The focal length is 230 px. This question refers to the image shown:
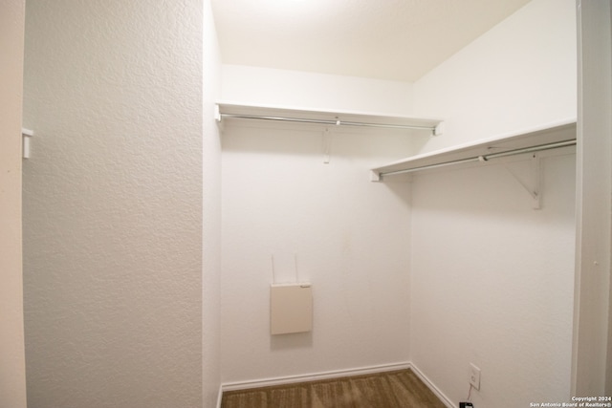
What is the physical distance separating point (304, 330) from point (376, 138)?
1.66 meters

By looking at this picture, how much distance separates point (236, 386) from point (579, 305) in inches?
79.7

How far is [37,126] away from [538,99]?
7.32ft

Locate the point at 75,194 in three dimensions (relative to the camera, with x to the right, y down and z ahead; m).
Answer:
(-0.97, -0.04, 0.99)

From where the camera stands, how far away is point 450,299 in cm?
165

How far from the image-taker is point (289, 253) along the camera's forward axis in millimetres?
1865

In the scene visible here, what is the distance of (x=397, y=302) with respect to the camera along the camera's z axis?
6.64 ft

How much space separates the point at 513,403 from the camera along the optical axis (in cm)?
124

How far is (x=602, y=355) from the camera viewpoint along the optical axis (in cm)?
66

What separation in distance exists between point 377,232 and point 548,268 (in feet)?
3.43

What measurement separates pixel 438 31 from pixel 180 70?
1.48 m

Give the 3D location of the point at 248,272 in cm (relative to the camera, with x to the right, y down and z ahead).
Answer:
(-44, 53, 181)

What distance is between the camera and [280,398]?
1.70 m

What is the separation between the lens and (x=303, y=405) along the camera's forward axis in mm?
1642

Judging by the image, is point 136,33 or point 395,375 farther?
point 395,375

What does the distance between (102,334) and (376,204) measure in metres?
1.86

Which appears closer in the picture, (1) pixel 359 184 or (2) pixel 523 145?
(2) pixel 523 145

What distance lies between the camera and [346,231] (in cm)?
195

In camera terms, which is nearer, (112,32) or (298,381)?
(112,32)

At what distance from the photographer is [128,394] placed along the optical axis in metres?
1.03

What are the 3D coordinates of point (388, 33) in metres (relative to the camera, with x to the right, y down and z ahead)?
(0.51, -1.05, 1.45)
